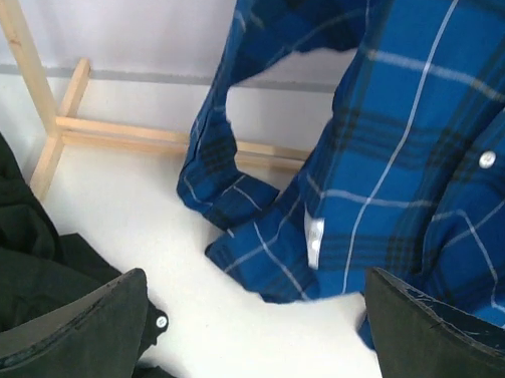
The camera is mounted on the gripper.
<question>Which way should the end effector shift to line up with the blue plaid shirt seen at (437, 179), left or right? Answer in JSON.</question>
<answer>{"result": "right"}</answer>
<question>Moving forward 3 inches along where it's aimed, does the hand stay short of the blue plaid shirt? Answer in JSON.</question>
<answer>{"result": true}</answer>
